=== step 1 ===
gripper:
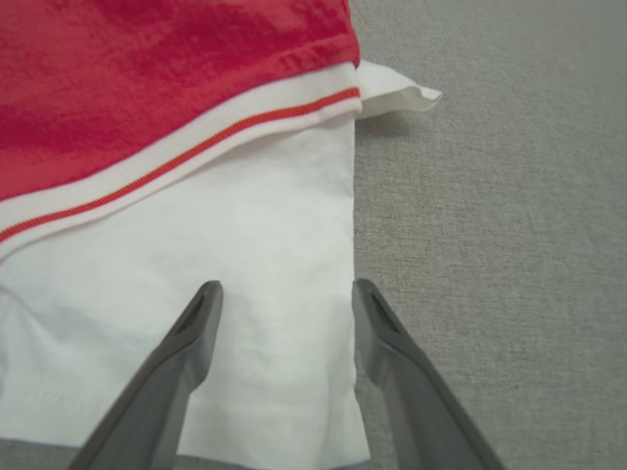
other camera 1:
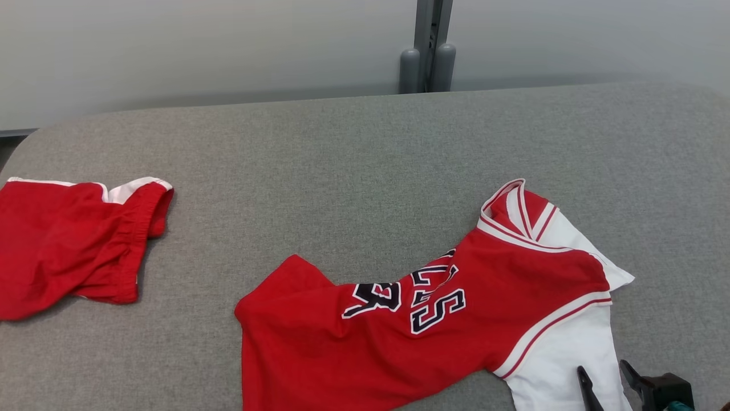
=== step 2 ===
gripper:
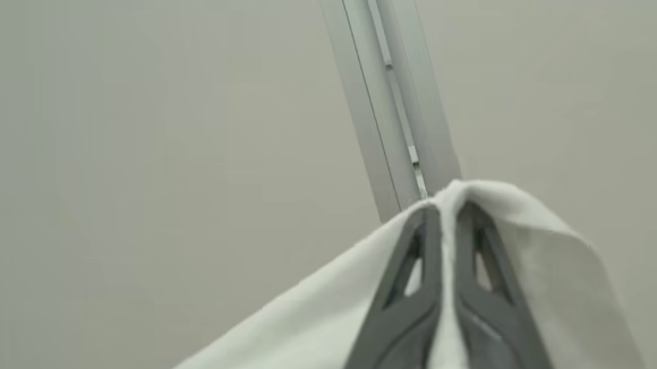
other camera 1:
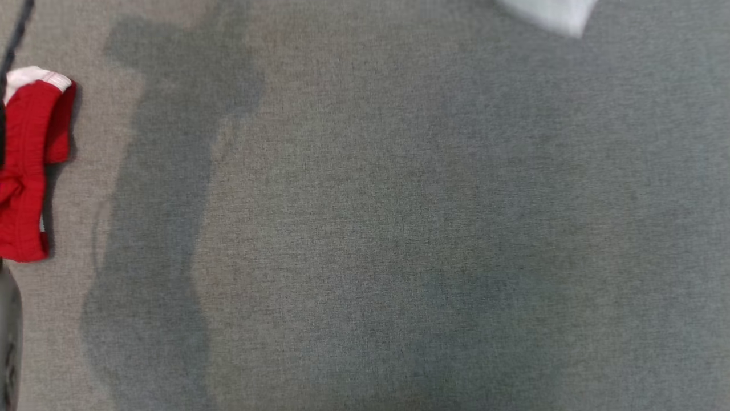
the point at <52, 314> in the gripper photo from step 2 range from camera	62.7 centimetres
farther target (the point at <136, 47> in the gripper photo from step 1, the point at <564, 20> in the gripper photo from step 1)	the point at <564, 20> in the gripper photo from step 1
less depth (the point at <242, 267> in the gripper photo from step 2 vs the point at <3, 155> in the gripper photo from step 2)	the point at <242, 267> in the gripper photo from step 2
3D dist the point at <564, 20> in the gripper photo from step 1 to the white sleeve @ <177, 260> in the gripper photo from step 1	39.5 centimetres
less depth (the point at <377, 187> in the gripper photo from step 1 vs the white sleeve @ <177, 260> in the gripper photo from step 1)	the white sleeve @ <177, 260> in the gripper photo from step 1
